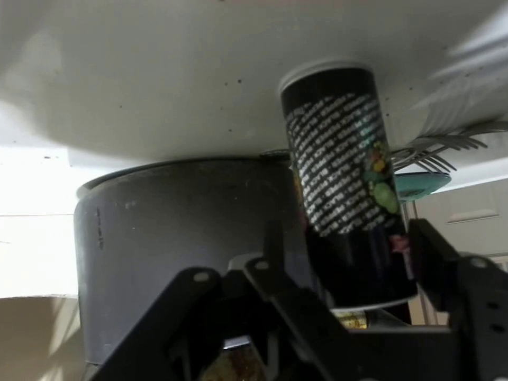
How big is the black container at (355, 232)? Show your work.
Actual span ≈ 9.3 cm
Opposite edges: (323, 65), (369, 308)
Span in pixels = √((369 − 323)² + (308 − 65)²) = 247 px
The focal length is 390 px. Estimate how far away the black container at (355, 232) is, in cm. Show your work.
Depth = focal length × actual span ÷ span in pixels = 390 × 9.3 ÷ 247 = 14.7 cm
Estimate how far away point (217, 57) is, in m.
0.133
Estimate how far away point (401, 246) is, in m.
0.145
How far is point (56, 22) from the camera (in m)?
0.104
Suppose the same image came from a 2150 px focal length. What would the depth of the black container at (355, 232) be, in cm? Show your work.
Depth = focal length × actual span ÷ span in pixels = 2150 × 9.3 ÷ 247 = 81.0 cm
